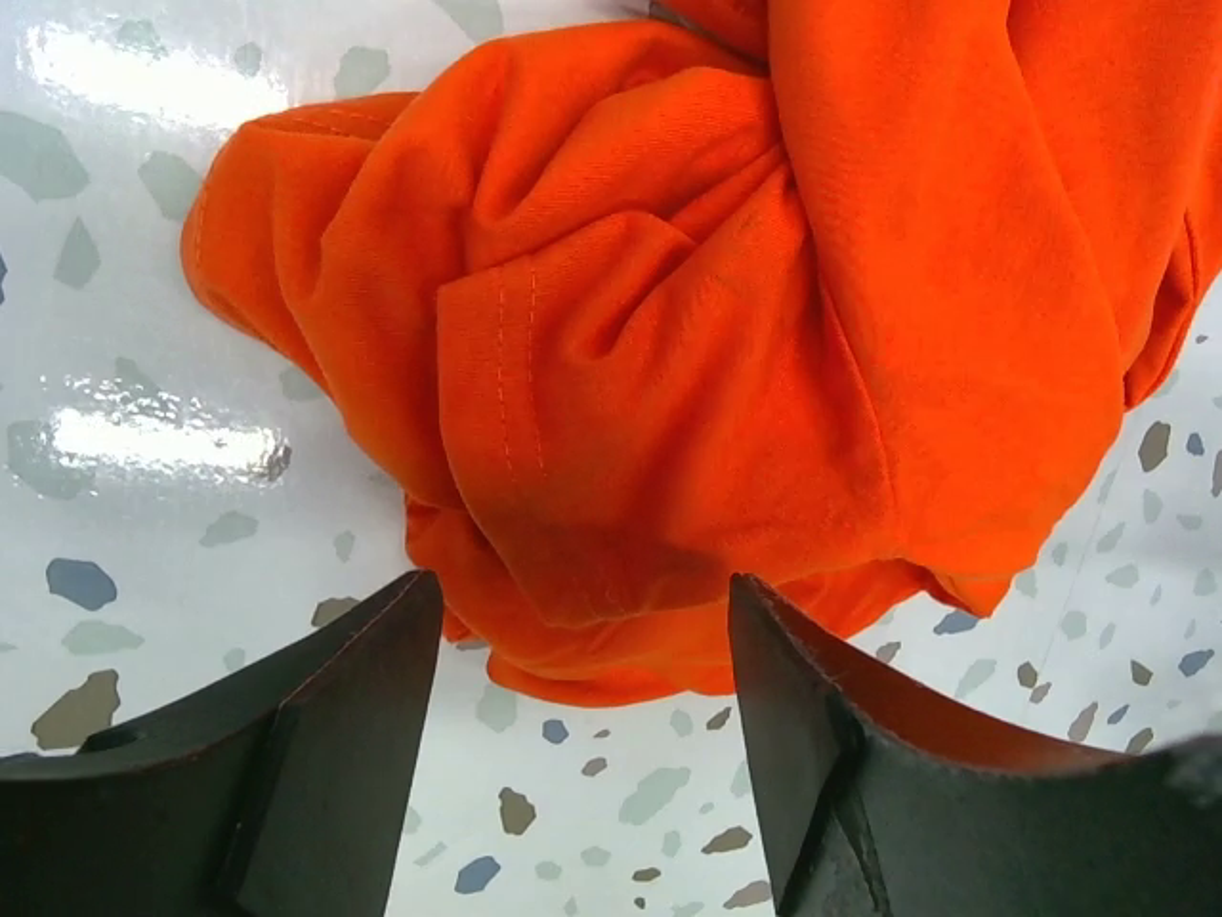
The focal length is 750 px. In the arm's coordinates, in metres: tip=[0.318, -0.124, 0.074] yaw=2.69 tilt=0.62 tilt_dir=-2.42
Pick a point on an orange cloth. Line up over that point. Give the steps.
Orange cloth: at (673, 314)
Where the gripper would land: (568, 562)
Offset right in the picture ≈ 0.020 m
Offset up in the picture ≈ 0.053 m
Picture right, in the arm's axes = (cos(yaw), sin(yaw)) = (cos(2.69), sin(2.69)) = (-0.900, 0.436)
Picture up, in the arm's axes = (-sin(yaw), cos(yaw)) = (-0.436, -0.900)
Move = offset right × picture right + offset up × picture up = 0.020 × (-0.900, 0.436) + 0.053 × (-0.436, -0.900) = (-0.041, -0.039) m
Goal = tip + move = (0.318, -0.124) + (-0.041, -0.039) = (0.277, -0.163) m
Length of the move = √((-0.041)² + (-0.039)²) = 0.057 m
Lined up to begin with (within 0.02 m)? 0.057 ≥ 0.02, so no
